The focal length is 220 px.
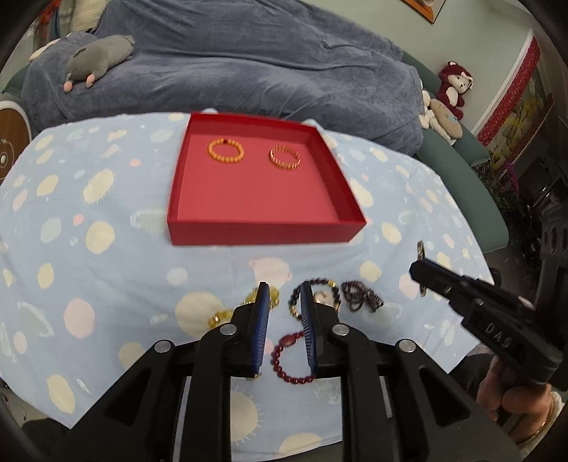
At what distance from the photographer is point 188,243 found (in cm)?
22.9

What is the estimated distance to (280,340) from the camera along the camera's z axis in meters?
0.206

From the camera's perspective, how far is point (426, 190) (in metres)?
0.518

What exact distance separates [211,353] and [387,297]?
0.905 ft

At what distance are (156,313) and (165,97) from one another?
0.819m

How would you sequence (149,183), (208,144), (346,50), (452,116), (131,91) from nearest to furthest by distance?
(149,183) → (208,144) → (131,91) → (346,50) → (452,116)

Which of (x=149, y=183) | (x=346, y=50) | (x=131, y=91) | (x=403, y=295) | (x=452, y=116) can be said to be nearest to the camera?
(x=149, y=183)

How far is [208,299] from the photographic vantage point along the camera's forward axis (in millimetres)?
208

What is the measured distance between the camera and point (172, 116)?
0.371 meters

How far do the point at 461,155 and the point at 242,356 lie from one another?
2131mm

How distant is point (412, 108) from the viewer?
3.448ft

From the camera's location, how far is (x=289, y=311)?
22.8 cm

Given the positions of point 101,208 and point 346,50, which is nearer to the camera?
point 101,208

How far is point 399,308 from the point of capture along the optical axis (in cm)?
26.9

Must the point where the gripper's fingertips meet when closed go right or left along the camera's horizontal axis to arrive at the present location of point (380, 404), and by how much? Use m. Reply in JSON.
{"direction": "right", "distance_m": 0.027}

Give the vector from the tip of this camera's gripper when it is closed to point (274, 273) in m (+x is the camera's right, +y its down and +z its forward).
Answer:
(-0.012, 0.014, 0.117)

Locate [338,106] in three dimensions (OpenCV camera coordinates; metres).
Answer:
(0.249, -0.572, 0.864)

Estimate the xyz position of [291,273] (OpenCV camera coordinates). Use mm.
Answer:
(8, 50, 254)

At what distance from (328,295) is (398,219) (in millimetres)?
236

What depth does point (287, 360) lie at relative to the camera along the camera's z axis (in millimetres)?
195

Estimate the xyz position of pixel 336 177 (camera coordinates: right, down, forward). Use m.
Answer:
(0.083, -0.084, 0.334)

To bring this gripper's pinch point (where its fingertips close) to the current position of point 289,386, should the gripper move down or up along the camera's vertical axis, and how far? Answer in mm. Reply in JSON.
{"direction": "down", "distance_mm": 121}

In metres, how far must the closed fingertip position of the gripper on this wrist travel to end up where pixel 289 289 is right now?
0.116

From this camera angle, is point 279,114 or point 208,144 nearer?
point 208,144

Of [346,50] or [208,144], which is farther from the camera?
[346,50]

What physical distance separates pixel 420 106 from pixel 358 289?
1.480 metres

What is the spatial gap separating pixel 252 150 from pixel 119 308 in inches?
12.54
